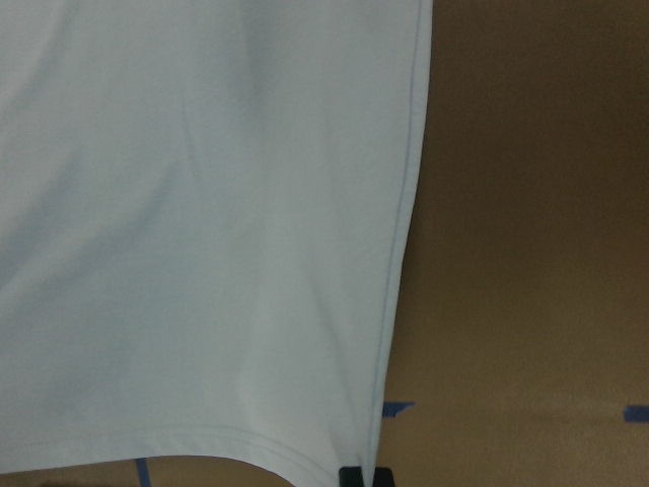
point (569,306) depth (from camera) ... 26.0 cm
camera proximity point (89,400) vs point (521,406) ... Point (521,406)
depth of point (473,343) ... 27.6 cm
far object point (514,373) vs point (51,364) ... Point (51,364)
